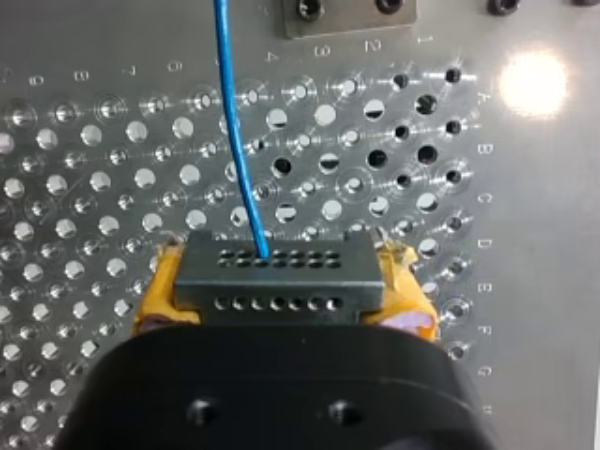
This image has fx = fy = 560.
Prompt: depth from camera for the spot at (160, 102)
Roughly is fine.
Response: 24 cm

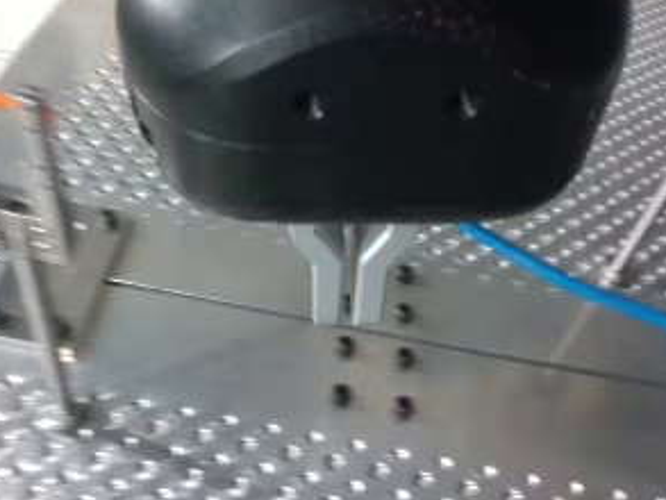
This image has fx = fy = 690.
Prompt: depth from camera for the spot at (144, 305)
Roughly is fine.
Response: 35 cm

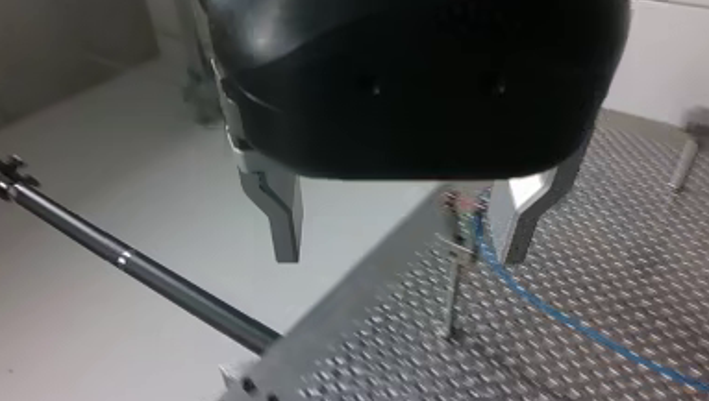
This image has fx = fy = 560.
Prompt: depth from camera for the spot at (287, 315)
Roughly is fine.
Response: 152 cm

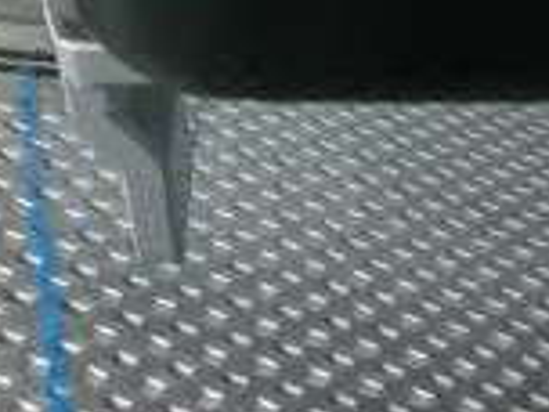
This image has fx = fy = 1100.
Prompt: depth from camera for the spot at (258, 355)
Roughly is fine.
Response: 41 cm

